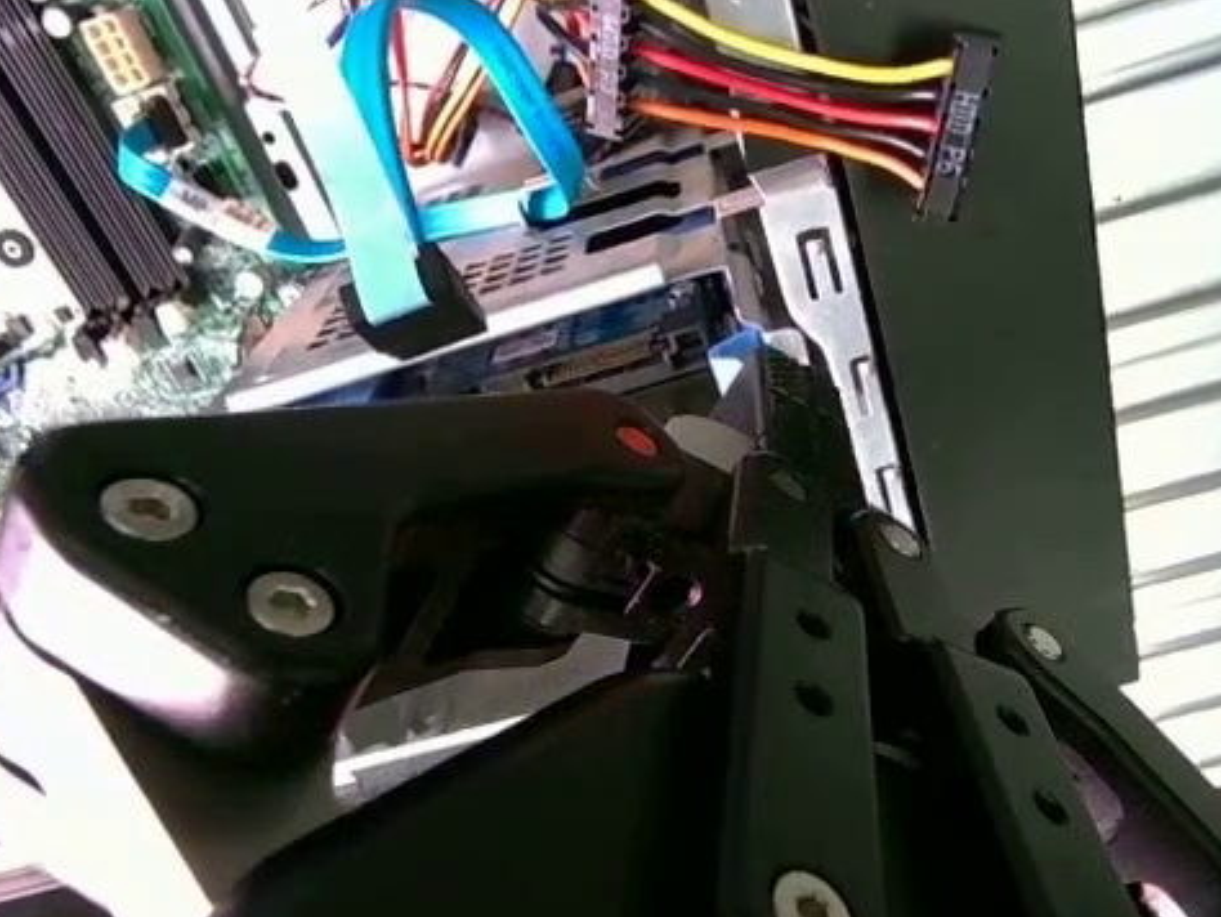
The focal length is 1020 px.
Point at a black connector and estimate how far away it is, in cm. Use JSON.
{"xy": [967, 91], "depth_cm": 13.0}
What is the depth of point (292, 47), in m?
0.11
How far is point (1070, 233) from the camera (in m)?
0.16
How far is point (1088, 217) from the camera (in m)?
0.15
